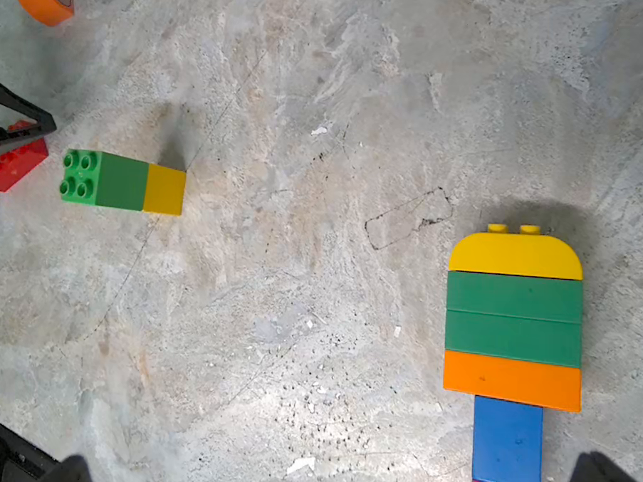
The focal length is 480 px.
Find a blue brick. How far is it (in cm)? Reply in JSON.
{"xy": [508, 424], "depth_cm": 23.8}
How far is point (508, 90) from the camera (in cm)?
28.3
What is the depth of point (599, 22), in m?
0.267
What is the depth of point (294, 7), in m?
0.344
